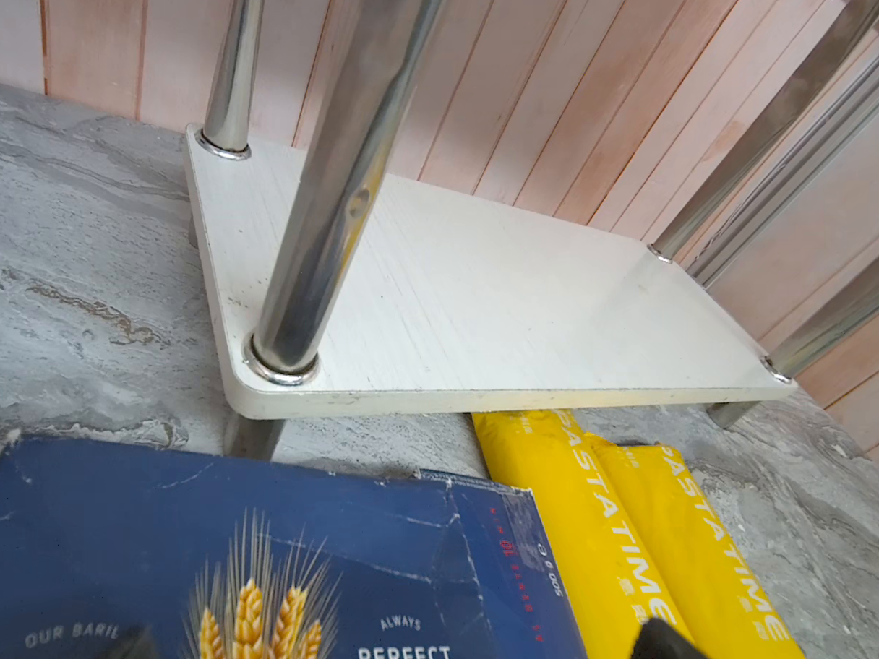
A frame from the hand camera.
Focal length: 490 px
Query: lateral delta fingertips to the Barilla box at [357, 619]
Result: It's 11 millimeters left.
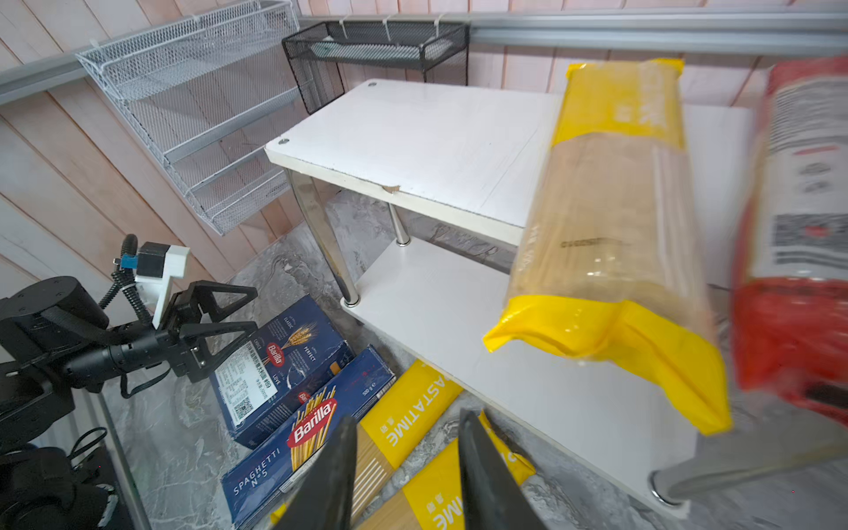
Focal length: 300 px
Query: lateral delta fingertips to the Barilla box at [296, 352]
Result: It's 184 millimeters left.
